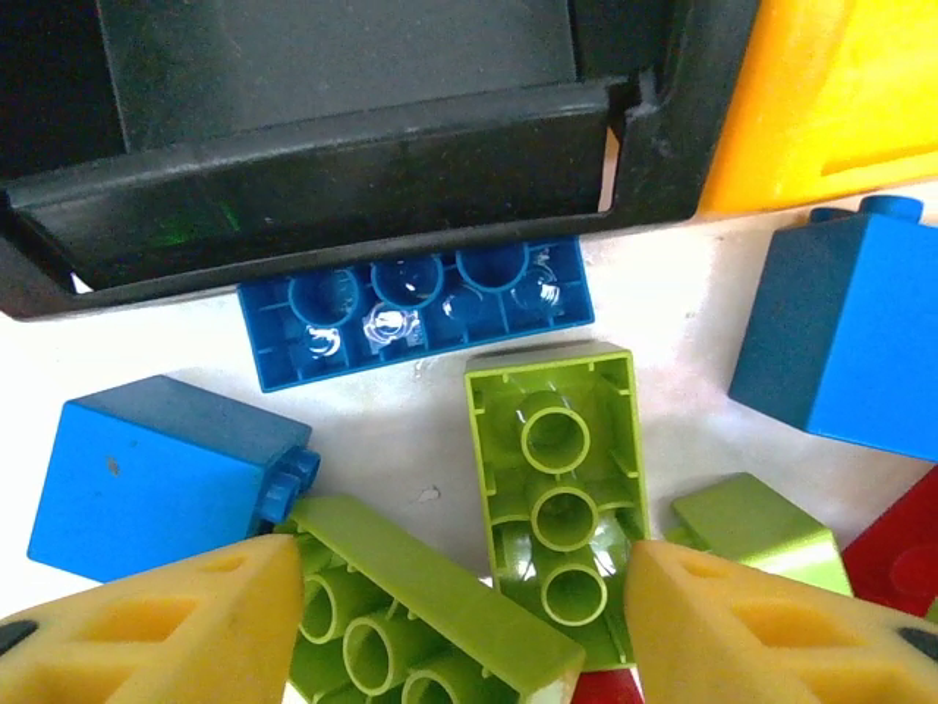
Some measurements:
If you widened the canvas to add room next to the blue brick at (170,470) on the side away from the lime green brick at (551,411), which edge would you extend, right or left? Left.
Were the blue brick at (170,470) swapped with the lime green brick at (551,411), would the blue brick at (170,470) move toward the right side of the frame? Yes.
